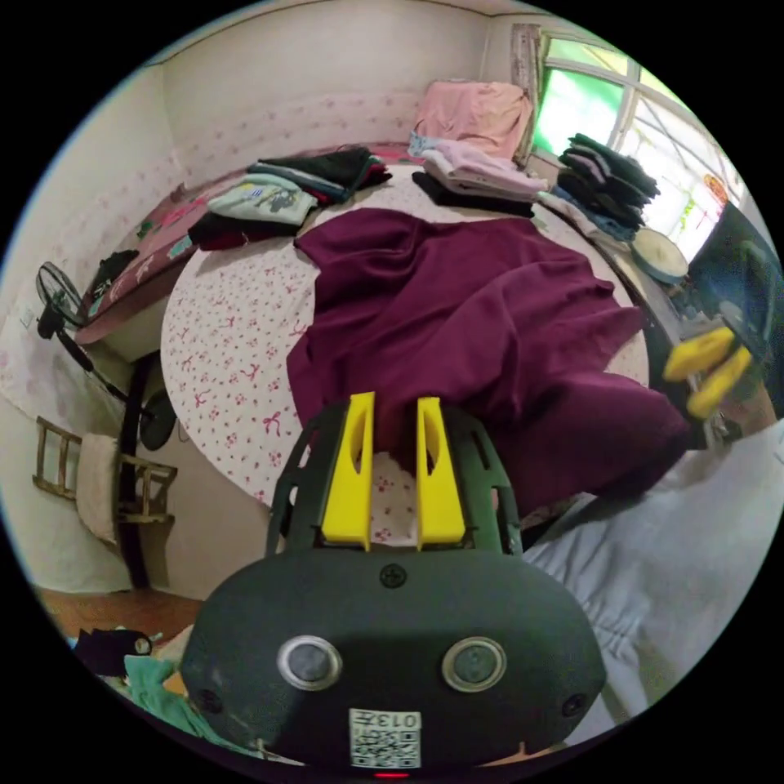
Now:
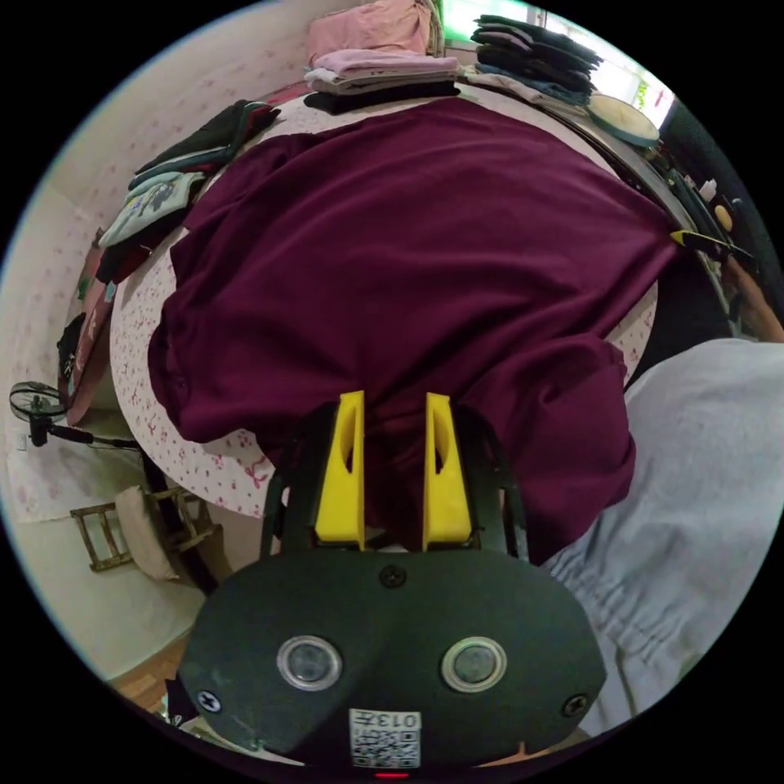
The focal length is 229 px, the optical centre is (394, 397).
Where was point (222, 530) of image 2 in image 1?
[173, 523]
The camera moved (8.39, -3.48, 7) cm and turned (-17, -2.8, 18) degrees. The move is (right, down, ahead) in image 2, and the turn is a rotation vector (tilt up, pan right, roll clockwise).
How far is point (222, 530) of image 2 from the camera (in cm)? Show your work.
Match in image 1: (173, 523)
Lens distortion: too large to triangulate
Estimated depth ~ 107.6 cm
